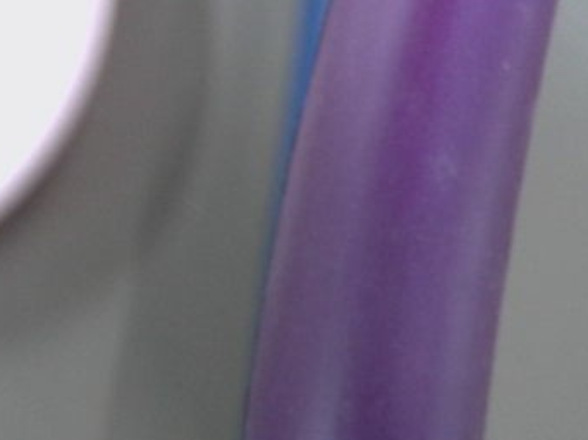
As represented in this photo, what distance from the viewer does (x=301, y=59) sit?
0.258 m

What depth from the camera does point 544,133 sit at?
24.4cm

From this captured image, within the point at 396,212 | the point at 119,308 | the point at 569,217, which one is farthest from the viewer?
the point at 119,308

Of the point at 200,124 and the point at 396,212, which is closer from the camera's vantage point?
the point at 396,212

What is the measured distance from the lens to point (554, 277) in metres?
0.237

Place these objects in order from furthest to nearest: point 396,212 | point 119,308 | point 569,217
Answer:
point 119,308
point 569,217
point 396,212

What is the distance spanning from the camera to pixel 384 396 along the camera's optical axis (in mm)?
102

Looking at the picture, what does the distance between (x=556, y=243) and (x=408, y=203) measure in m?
0.146

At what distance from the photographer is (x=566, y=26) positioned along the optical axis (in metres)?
0.247

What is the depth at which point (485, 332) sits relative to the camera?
110mm

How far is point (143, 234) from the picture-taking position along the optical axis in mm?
262

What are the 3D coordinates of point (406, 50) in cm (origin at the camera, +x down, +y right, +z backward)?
(-2.3, 1.6, -11.2)

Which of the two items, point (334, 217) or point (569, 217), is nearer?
point (334, 217)

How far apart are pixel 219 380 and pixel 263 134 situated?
0.261 ft

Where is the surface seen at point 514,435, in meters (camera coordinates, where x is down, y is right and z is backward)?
(0.064, 0.066, -0.233)

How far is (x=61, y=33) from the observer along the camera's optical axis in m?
0.267

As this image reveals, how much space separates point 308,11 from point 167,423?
5.47 inches

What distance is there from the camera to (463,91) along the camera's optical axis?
0.361 ft

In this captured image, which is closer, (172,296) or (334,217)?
(334,217)

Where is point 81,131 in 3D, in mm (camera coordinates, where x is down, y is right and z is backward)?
(-29, -71, -270)

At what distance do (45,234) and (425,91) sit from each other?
19.0 centimetres

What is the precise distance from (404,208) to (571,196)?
0.490 ft

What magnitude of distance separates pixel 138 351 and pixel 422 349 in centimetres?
17.0
